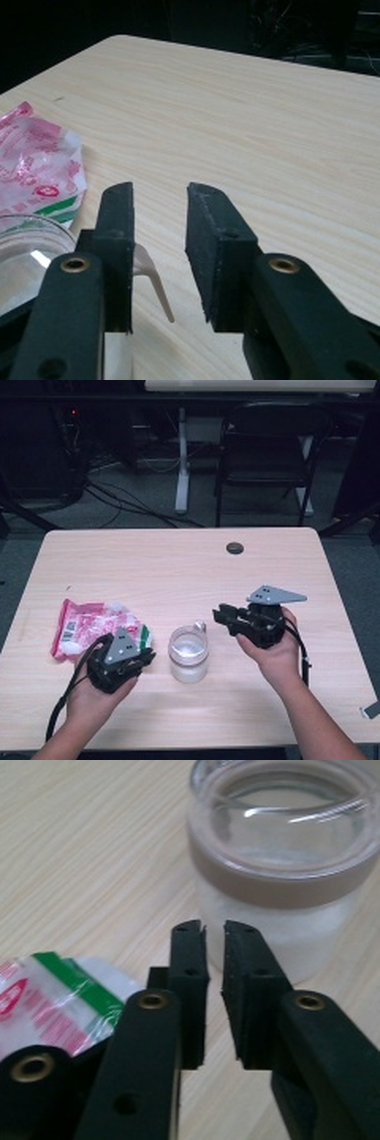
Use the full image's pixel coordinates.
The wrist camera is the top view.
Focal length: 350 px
Compare the depth of the surface at (84, 113) and the surface at (40, 184). Which is farther? Format: JSON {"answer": "surface at (84, 113)"}
Please report the distance between the lens and the surface at (373, 219). (Unit: centimetres) Format: JSON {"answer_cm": 28.2}
For the surface at (203, 233) and the surface at (347, 242), which is farther from the camera? Format: JSON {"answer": "surface at (347, 242)"}
Is the camera more than 100 cm away from the surface at (6, 99)? Format: JSON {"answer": false}
quick q: the surface at (122, 92) under 30 cm from the cam? Format: JSON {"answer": false}
need distance the surface at (373, 219) to the surface at (40, 184)
(Unit: centimetres) Format: JSON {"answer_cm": 27.7}
How far off is the surface at (203, 233) from the surface at (122, 92)? (Unit: centimetres) Format: JSON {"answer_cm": 41.4}
